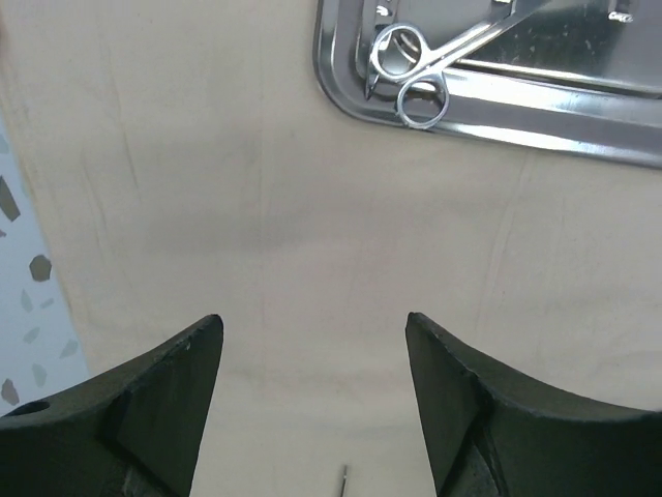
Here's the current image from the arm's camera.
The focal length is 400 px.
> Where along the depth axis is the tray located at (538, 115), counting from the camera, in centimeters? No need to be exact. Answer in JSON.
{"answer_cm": 22}
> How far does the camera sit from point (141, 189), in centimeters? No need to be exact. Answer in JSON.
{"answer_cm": 24}
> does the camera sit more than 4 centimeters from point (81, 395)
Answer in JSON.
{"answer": true}
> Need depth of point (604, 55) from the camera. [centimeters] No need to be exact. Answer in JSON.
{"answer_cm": 21}
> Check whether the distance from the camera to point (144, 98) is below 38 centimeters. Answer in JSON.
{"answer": true}
